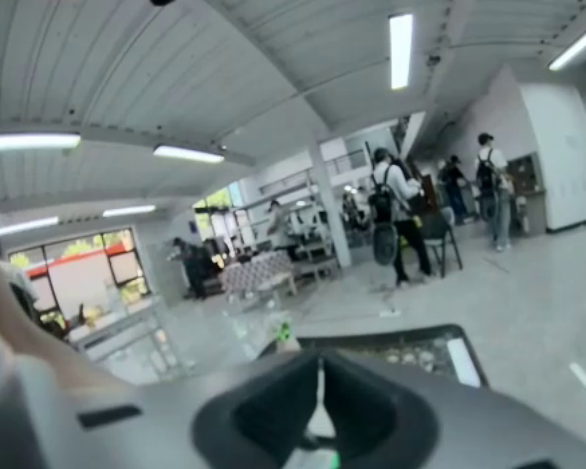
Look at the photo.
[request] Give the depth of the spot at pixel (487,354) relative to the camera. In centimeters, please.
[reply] It's about 81 cm away.
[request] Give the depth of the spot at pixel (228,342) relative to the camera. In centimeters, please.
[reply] It's about 223 cm away.
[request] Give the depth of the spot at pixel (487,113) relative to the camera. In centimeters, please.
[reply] It's about 253 cm away.
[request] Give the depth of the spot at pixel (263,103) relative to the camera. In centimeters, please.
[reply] It's about 273 cm away.
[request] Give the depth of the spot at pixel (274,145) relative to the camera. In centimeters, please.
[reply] It's about 422 cm away.
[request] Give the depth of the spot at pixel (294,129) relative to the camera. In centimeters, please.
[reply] It's about 369 cm away.
